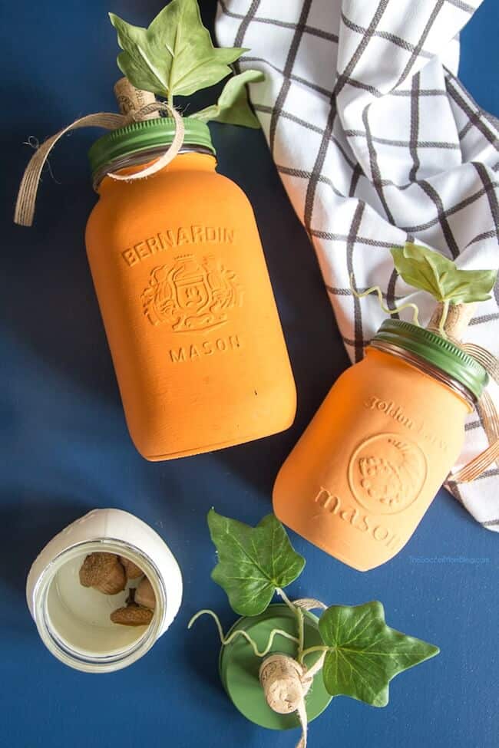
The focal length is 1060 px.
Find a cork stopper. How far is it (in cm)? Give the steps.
Location: (283, 683)
Edge pixels: (275, 654), (292, 712)
Apparent size = sqrt((292 - 275)^2 + (712 - 654)^2) = 60 px
Actual size ≈ 3.3 cm
Distance from the camera = focal length * actual size / apparent size = 1060 * 3.3 / 60 = 58.3 cm
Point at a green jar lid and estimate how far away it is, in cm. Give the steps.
Location: (249, 666)
Edge pixels: (268, 727), (269, 606)
Apparent size = sqrt((269 - 268)^2 + (727 - 606)^2) = 121 px
Actual size ≈ 7.2 cm
Distance from the camera = focal length * actual size / apparent size = 1060 * 7.2 / 121 = 63.1 cm
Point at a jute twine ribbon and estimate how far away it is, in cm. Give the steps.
Location: (106, 124)
Edge pixels: (18, 192), (178, 113)
Apparent size = sqrt((178 - 18)^2 + (192 - 113)^2) = 178 px
Actual size ≈ 9.7 cm
Distance from the camera = focal length * actual size / apparent size = 1060 * 9.7 / 178 = 57.8 cm
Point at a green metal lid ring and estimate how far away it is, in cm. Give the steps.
Location: (145, 140)
Edge pixels: (88, 152), (208, 127)
Apparent size = sqrt((208 - 88)^2 + (152 - 127)^2) = 123 px
Actual size ≈ 6.4 cm
Distance from the camera = focal length * actual size / apparent size = 1060 * 6.4 / 123 = 55.2 cm
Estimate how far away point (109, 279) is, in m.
0.571
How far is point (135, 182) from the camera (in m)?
0.566
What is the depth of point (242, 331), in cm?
56.8
